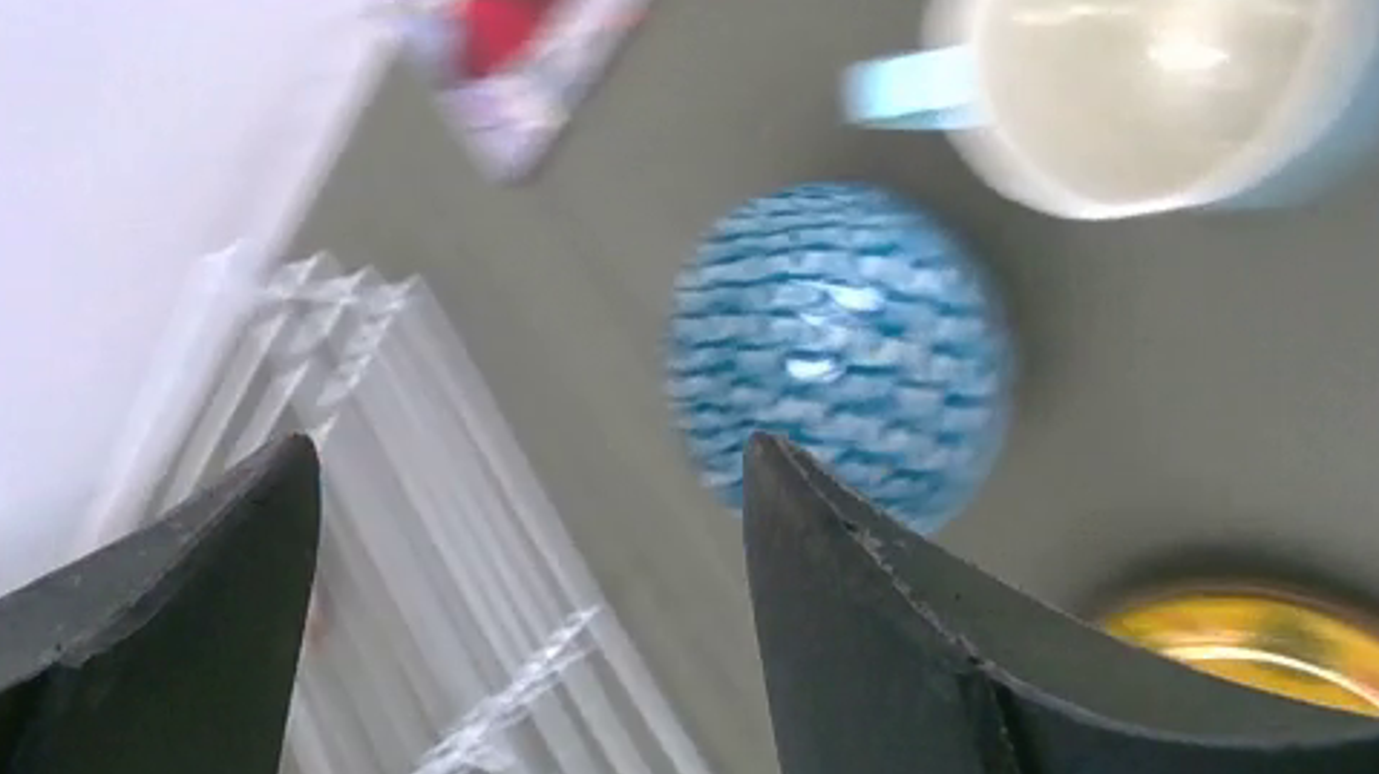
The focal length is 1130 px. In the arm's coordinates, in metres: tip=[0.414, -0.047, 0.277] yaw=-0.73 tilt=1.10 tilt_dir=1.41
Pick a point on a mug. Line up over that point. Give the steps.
Mug: pixel (1164, 24)
Spot straight below the gripper: (1190, 357)
Gap right in the picture ≈ 0.015 m, after correcting for the viewing angle (in raw pixels, the point is left of the landing spot)
Gap up in the picture ≈ 0.085 m
Picture right, in the arm's axes = (cos(yaw), sin(yaw)) = (cos(-0.73), sin(-0.73)) = (0.745, -0.667)
Picture up, in the arm's axes = (-sin(yaw), cos(yaw)) = (0.667, 0.745)
Move = gap right × picture right + gap up × picture up = 0.015 × (0.745, -0.667) + 0.085 × (0.667, 0.745) = (0.068, 0.053) m
Target = tip + move = (0.414, -0.047) + (0.068, 0.053) = (0.482, 0.006) m
Length of the move = √(0.068² + 0.053²) = 0.086 m
Lined up to begin with (within 0.02 m)? 0.086 ≥ 0.02, so no
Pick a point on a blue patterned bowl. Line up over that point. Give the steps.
Blue patterned bowl: pixel (836, 320)
Spot straight below the gripper: (1190, 357)
Gap right in the picture ≈ -0.085 m
Gap up in the picture ≈ 0.010 m
Picture right, in the arm's axes = (cos(yaw), sin(yaw)) = (cos(-0.73), sin(-0.73)) = (0.745, -0.667)
Picture up, in the arm's axes = (-sin(yaw), cos(yaw)) = (0.667, 0.745)
Move = gap right × picture right + gap up × picture up = -0.085 × (0.745, -0.667) + 0.010 × (0.667, 0.745) = (-0.057, 0.064) m
Target = tip + move = (0.414, -0.047) + (-0.057, 0.064) = (0.357, 0.017) m
Length of the move = √((-0.057)² + 0.064²) = 0.086 m
Lined up to begin with (within 0.02 m)? 0.086 ≥ 0.02, so no
